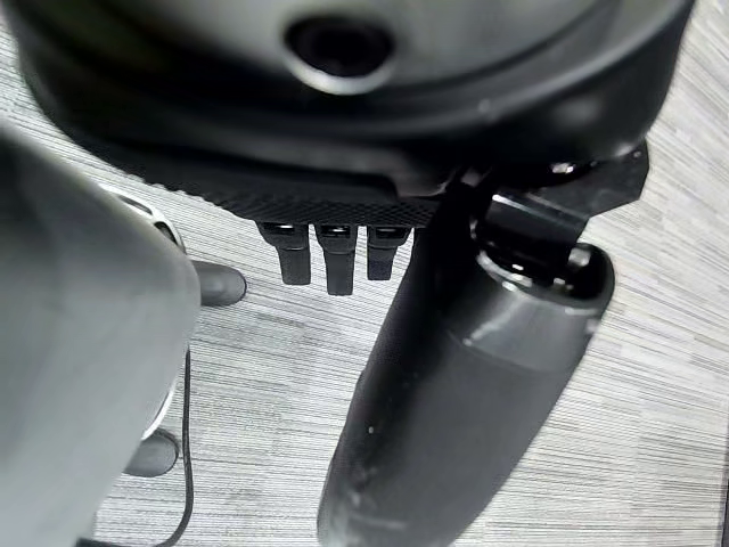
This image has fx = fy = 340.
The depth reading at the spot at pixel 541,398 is six centimetres.
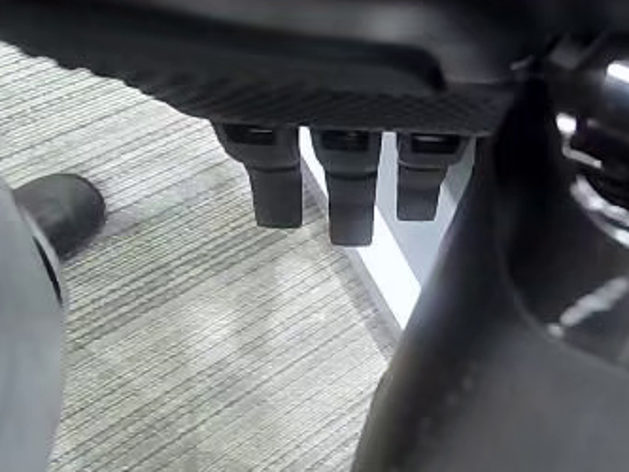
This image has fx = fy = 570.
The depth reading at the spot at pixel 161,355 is sixty centimetres.
